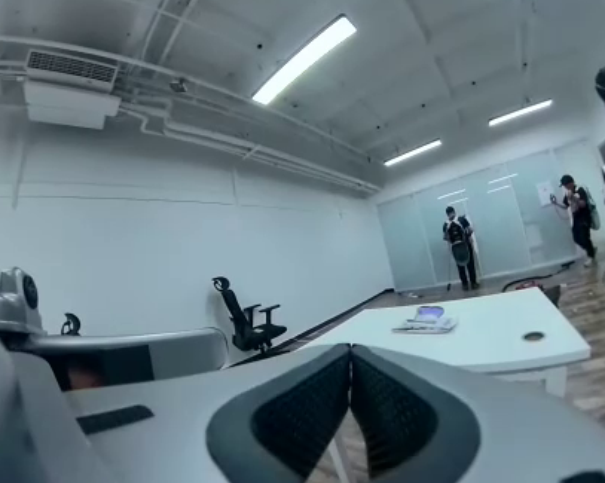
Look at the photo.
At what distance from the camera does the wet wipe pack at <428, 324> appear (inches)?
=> 24.7 in
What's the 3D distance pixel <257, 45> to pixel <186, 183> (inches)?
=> 71.2 in
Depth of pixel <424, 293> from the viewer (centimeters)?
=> 401.3 cm
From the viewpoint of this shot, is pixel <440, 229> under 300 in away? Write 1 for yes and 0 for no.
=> 1
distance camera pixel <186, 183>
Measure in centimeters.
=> 267.2 cm
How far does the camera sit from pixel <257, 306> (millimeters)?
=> 2846 mm
